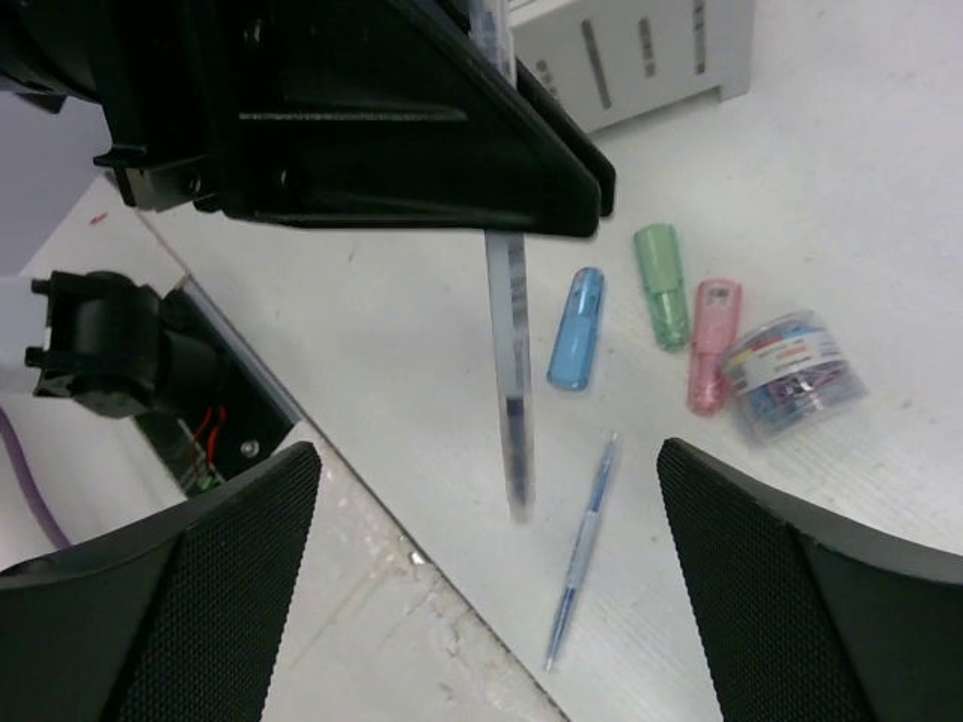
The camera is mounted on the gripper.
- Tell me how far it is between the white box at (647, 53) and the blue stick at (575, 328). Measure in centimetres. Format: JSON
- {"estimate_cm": 17.3}
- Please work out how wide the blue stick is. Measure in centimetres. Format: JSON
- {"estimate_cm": 2.6}
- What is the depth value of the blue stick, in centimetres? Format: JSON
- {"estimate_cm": 39.2}
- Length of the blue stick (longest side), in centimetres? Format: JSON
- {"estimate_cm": 8.7}
